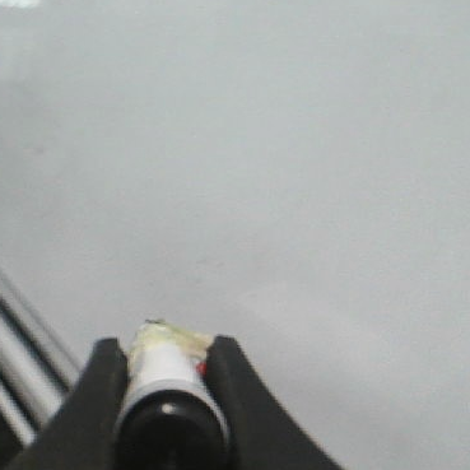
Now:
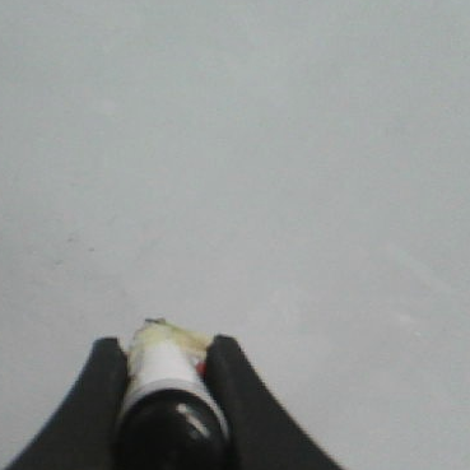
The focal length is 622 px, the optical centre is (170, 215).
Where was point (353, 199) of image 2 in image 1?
[428, 165]
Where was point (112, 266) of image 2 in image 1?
[246, 269]
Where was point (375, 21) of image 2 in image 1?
[405, 2]
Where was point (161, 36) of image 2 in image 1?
[233, 66]
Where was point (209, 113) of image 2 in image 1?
[288, 121]
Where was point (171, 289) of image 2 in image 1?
[297, 279]
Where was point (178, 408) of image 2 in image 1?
moved
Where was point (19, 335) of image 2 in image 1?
hidden
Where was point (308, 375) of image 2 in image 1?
[431, 329]
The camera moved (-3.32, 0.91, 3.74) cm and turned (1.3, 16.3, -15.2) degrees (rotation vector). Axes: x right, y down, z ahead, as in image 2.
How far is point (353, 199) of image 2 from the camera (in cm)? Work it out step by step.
In image 1: (428, 165)
Lens distortion: small
With the camera's turn undone = (428, 165) rotated by (-1.3, -16.3, 15.2) degrees = (242, 224)
Parallax in x = 242 − 353 = -111 px
Pixels from centre = 242 − 170 = 72 px
Depth = (focal length × move right − pixels from centre × move ahead) ÷ parallax = (622 × (-3.32) − 72 × 3.74) ÷ (-111) = (-2065.04 − 269.28) ÷ (-111) = -2334.32 ÷ (-111) = 21.0 cm
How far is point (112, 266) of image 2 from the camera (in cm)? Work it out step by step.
In image 1: (246, 269)
Lens distortion: small
With the camera's turn undone = (246, 269) rotated by (-1.3, -16.3, 15.2) degrees = (51, 278)
Parallax in x = 51 − 112 = -61 px
Pixels from centre = 51 − 170 = -119 px
Depth = (focal length × move right − pixels from centre × move ahead) ÷ parallax = (622 × (-3.32) − (-119) × 3.74) ÷ (-61) = (-2065.04 − (-445.06)) ÷ (-61) = -1619.98 ÷ (-61) = 26.6 cm
